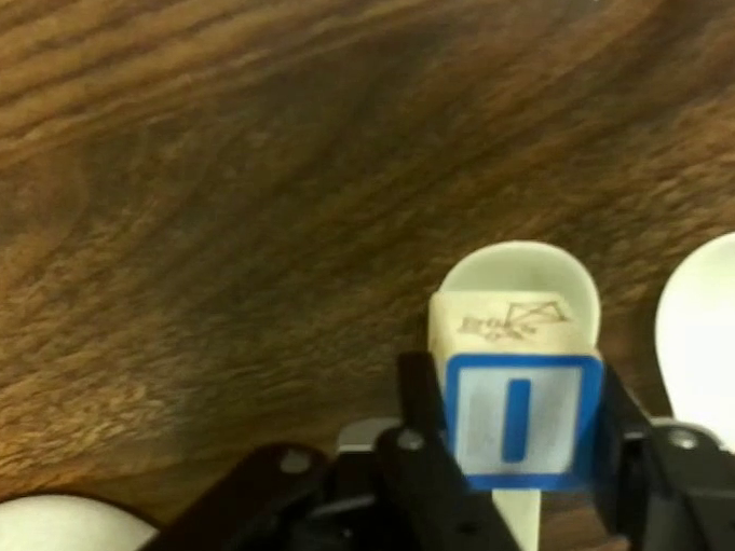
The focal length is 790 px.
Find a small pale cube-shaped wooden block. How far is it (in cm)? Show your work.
Pixel: (517, 362)
Edge pixels: (515, 292), (515, 487)
Apparent size = 487 - 292 = 195 px
Actual size ~ 4.0 cm
Distance = focal length * actual size / apparent size = 790 * 4.0 / 195 = 16.2 cm
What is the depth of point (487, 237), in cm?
18.0
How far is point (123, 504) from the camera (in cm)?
21.5
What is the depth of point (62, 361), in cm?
19.9
